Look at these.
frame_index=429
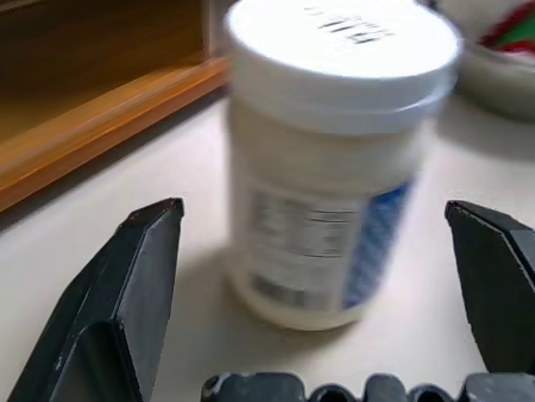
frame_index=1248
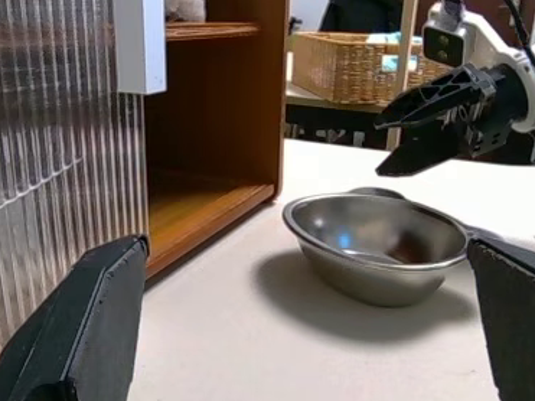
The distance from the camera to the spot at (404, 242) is 448 mm.
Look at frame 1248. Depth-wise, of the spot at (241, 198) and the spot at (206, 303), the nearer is the spot at (206, 303).
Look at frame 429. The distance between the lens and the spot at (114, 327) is 70 mm.
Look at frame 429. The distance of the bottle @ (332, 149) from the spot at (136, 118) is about 142 mm.
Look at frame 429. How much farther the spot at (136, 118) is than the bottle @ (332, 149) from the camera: 115 mm.
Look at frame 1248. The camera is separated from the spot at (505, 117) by 458 mm.
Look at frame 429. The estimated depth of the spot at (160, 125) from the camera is 244 mm.
